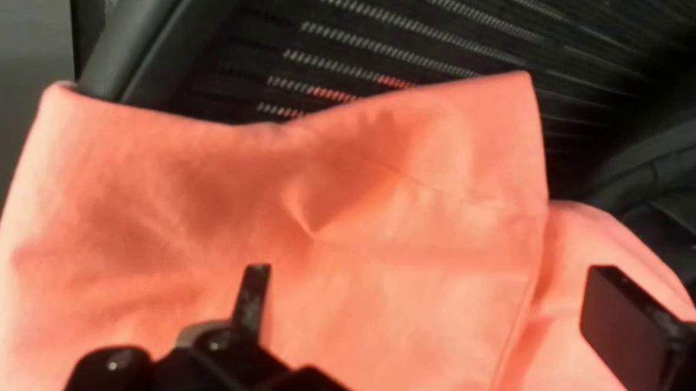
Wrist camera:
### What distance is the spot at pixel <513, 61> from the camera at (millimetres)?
213mm.

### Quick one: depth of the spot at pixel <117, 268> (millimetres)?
185mm.

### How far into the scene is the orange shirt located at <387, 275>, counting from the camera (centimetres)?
19.4cm.

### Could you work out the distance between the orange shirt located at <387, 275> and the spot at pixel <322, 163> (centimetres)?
4.5cm.

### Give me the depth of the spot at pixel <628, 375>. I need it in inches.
5.5in.

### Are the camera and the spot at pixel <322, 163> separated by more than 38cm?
No.

